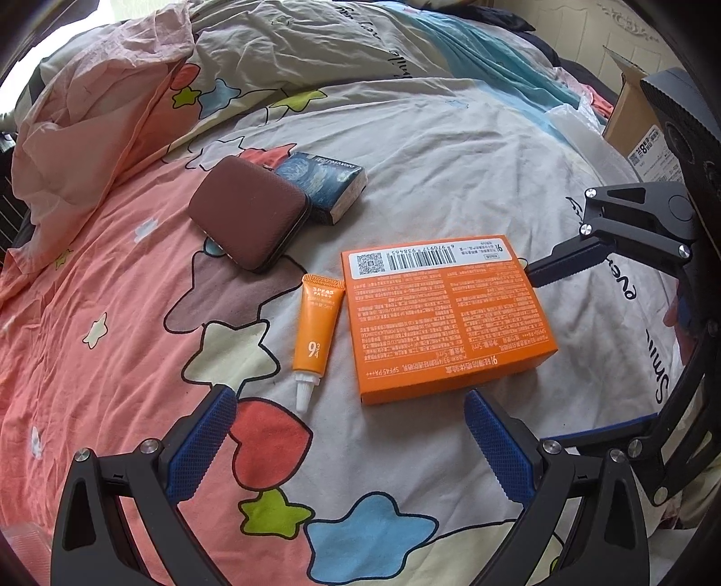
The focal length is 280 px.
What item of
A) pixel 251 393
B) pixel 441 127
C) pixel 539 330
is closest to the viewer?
pixel 539 330

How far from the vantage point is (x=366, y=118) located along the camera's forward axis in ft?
0.81

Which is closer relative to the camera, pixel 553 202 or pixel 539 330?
pixel 539 330

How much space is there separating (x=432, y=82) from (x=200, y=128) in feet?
1.05

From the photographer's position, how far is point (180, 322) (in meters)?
0.15

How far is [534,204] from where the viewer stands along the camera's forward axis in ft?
0.61

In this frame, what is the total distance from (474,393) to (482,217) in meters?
0.14

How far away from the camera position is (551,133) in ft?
0.84

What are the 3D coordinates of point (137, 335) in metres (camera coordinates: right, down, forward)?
(-0.142, 0.017, 0.146)

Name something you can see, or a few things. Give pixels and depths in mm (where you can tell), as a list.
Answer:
- orange box (445, 315): 121 mm
- blue packet (326, 187): 164 mm
- orange tube (316, 328): 136 mm
- brown case (250, 211): 161 mm
- cardboard carton (631, 121)

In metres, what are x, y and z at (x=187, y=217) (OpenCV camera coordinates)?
(-0.134, -0.076, 0.191)

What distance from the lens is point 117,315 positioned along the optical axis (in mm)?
154

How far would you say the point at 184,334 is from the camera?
14.7cm

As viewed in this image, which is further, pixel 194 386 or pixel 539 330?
pixel 194 386

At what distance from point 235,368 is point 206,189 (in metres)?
0.14

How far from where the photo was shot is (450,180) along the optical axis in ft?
0.65

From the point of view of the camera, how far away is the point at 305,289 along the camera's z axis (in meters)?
0.15

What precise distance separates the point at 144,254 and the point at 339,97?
0.28 metres
